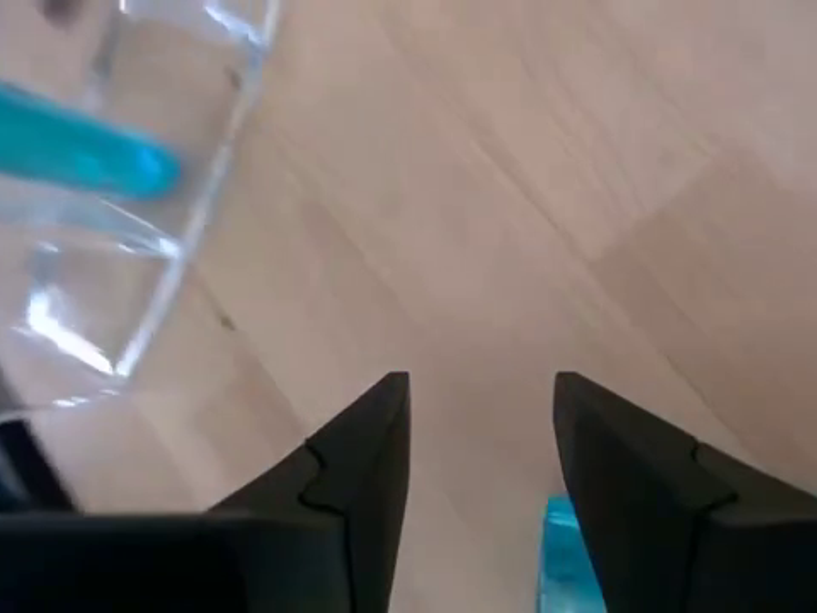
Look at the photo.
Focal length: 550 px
Q: State the distance between the gripper fingertips and the teal tube at column 5, row 133. (Unit: millimeters) No need to be exact. Just the number.
A: 125
